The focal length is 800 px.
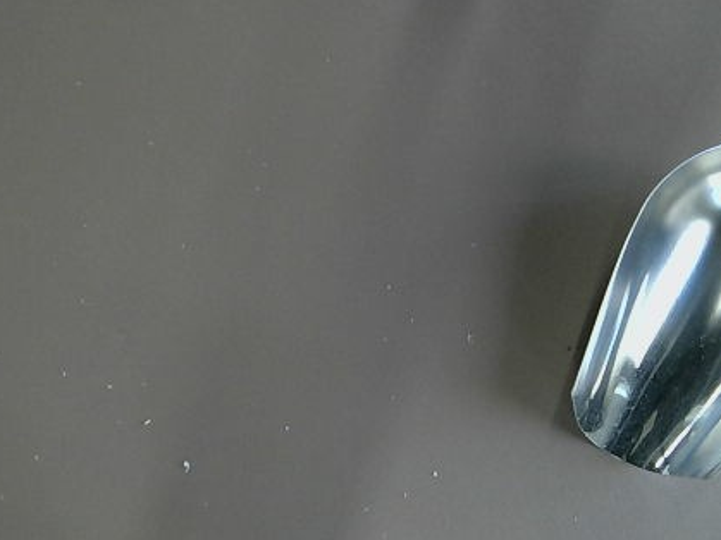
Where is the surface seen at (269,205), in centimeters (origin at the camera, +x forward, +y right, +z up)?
(37.7, -4.3, 3.0)

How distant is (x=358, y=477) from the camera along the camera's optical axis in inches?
14.08

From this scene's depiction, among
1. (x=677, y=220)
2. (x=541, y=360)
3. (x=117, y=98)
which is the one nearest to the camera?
(x=677, y=220)

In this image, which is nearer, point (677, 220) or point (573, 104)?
point (677, 220)

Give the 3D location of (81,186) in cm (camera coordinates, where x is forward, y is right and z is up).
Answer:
(38.5, -13.2, 4.0)

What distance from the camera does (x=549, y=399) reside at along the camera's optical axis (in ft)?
1.165

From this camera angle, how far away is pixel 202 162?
1.253 ft

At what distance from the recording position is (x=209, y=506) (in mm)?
362

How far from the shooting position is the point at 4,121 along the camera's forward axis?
0.392 m

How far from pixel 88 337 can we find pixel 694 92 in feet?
1.000

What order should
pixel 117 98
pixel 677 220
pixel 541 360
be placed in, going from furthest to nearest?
pixel 117 98, pixel 541 360, pixel 677 220

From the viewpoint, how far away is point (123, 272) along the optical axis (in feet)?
1.241

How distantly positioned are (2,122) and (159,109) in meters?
0.077

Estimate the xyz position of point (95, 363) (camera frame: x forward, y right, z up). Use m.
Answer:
(0.374, -0.123, -0.044)

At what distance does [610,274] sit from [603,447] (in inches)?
3.09

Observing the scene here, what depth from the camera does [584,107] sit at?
0.371 m

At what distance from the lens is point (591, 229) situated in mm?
363

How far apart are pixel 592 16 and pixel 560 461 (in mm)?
209

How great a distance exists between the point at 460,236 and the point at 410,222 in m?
0.024

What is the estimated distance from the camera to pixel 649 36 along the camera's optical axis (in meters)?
0.372

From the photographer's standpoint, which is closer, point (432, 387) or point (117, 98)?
point (432, 387)

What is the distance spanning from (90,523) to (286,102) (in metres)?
0.215
